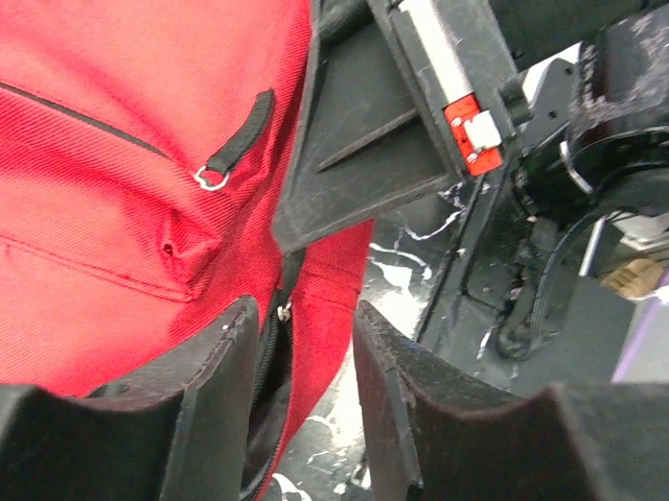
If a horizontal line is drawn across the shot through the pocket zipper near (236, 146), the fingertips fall below it.
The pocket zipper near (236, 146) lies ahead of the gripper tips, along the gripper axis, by 6.0 centimetres.
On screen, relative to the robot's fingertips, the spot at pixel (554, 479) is lower.
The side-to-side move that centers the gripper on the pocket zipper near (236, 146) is 2.6 centimetres to the left.
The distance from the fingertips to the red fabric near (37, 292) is 10.5 centimetres.
